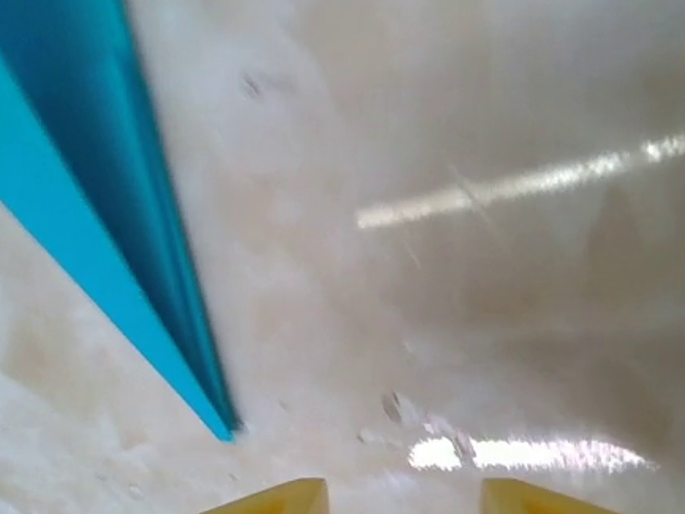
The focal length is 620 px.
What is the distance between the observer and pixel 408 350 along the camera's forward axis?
0.122 metres

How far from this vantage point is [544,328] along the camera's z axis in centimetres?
10.5

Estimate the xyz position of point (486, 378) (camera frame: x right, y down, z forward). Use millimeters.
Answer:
(27, 23, 114)

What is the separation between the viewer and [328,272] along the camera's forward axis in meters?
0.131

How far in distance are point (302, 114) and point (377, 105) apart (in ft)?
0.058

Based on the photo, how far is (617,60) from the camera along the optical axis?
92 millimetres

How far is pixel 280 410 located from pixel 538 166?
0.082 metres

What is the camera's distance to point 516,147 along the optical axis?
103mm

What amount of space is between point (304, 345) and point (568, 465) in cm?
6.0

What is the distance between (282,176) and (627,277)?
7.2 centimetres

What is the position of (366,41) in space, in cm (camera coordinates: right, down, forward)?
(0.5, -4.0, 11.6)

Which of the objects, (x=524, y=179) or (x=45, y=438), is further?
(x=45, y=438)

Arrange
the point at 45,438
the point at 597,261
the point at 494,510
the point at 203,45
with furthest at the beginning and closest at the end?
1. the point at 45,438
2. the point at 203,45
3. the point at 597,261
4. the point at 494,510

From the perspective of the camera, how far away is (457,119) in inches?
4.26

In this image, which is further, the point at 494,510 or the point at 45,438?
the point at 45,438

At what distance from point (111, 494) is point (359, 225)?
0.128m

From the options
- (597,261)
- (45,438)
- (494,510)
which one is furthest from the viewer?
(45,438)

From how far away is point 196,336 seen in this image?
0.501 ft

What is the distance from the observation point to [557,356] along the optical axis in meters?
0.105

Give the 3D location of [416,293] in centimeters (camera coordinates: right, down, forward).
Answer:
(1.4, 0.7, 11.9)

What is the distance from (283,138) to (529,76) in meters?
0.053

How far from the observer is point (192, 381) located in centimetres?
15.3

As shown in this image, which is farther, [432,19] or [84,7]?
[84,7]
